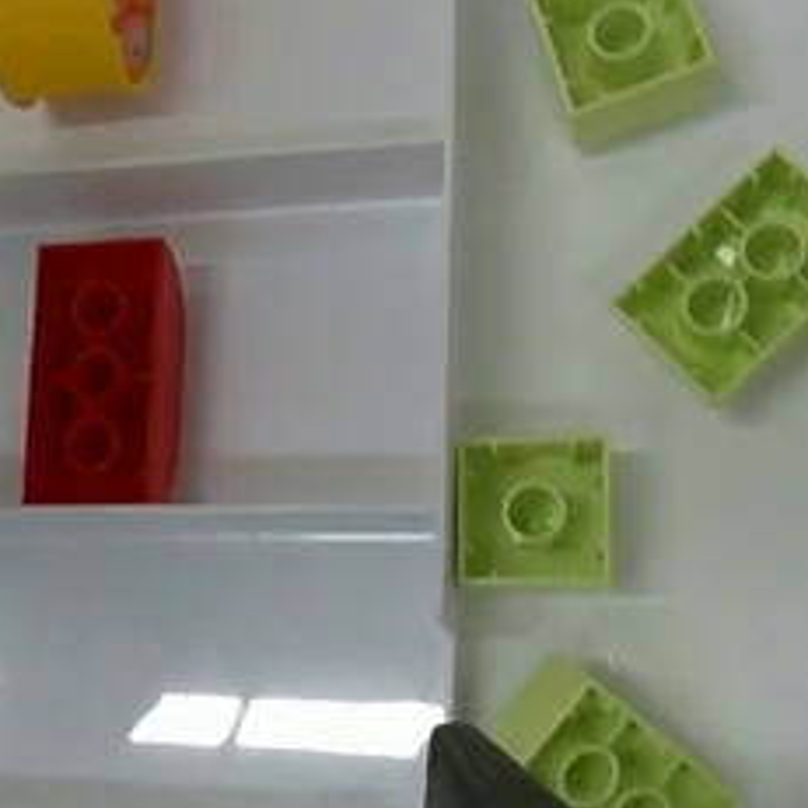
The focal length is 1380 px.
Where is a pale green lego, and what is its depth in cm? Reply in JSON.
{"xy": [617, 26], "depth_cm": 29.9}
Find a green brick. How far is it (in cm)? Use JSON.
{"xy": [771, 257], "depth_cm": 28.8}
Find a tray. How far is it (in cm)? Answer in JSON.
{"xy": [204, 683], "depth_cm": 32.4}
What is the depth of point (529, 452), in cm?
29.4
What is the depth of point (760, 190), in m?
0.29
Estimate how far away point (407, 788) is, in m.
0.31
